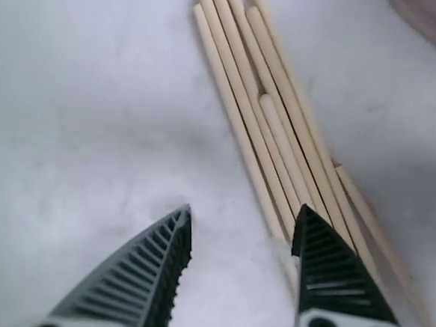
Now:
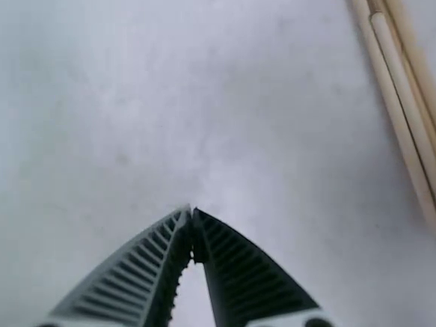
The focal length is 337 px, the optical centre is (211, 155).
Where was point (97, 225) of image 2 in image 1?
[39, 280]
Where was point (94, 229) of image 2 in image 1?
[36, 284]
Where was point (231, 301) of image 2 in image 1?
on the gripper
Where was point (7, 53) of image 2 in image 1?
out of view
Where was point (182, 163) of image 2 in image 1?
[114, 225]
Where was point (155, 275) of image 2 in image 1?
on the gripper
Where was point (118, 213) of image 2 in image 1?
[57, 270]
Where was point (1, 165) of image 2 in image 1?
out of view
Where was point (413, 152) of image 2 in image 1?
hidden
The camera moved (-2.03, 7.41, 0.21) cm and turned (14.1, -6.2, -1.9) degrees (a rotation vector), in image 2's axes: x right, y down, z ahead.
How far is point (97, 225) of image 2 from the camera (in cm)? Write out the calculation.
In image 1: (39, 280)
Lens distortion: small
With the camera's turn undone = (39, 280) rotated by (-14.1, 6.2, 1.9) degrees = (59, 370)
Shift in y = 370 - 225 = 145 px
Pixels from centre = 370 - 155 = 215 px
Depth = (focal length * move down - pixels from centre * move ahead) / shift = (337 * 7.41 - 215 * 0.21) / 145 = (2497.17 - 45.15) / 145 = 2452.02 / 145 = 16.9 cm
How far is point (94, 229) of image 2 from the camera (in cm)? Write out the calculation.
In image 1: (36, 284)
Lens distortion: small
With the camera's turn undone = (36, 284) rotated by (-14.1, 6.2, 1.9) degrees = (55, 375)
Shift in y = 375 - 229 = 146 px
Pixels from centre = 375 - 155 = 220 px
Depth = (focal length * move down - pixels from centre * move ahead) / shift = (337 * 7.41 - 220 * 0.21) / 146 = (2497.17 - 46.2) / 146 = 2450.97 / 146 = 16.8 cm
